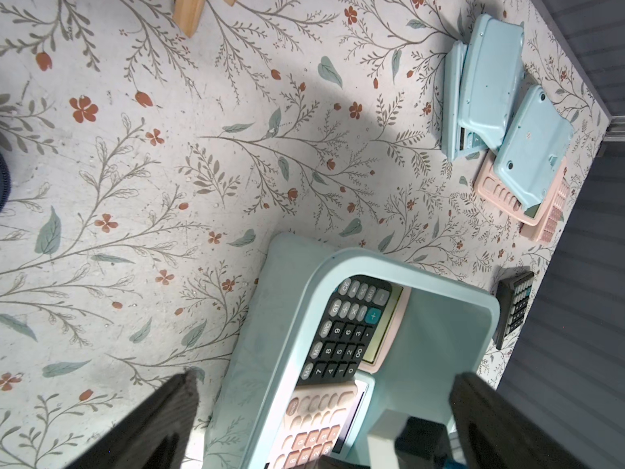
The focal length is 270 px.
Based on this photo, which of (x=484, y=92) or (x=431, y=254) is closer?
(x=484, y=92)

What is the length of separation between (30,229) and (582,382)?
3.037 feet

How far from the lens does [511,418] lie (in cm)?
7.0

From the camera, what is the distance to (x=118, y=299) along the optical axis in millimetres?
242

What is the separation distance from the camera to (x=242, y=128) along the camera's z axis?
24.9cm

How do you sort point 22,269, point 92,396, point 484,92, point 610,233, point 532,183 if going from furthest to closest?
point 610,233
point 532,183
point 484,92
point 92,396
point 22,269

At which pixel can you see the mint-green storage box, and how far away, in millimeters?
(436, 280), 197 millimeters

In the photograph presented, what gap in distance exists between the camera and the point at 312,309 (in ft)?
0.505

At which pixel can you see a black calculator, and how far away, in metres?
[345, 331], 0.277 metres

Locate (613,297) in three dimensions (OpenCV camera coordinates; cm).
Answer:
(64.0, 12.4, 55.9)

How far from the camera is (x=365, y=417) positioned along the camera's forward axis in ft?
1.122

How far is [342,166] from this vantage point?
0.301 m

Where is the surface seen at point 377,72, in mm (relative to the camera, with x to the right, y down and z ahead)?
(70, -163, 290)

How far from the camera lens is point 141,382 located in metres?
0.269

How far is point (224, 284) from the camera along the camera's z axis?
11.02 inches

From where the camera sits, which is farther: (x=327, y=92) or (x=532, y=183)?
(x=532, y=183)

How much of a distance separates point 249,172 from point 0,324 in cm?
21.8

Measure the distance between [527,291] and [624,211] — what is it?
288mm

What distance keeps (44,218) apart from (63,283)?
5.0cm
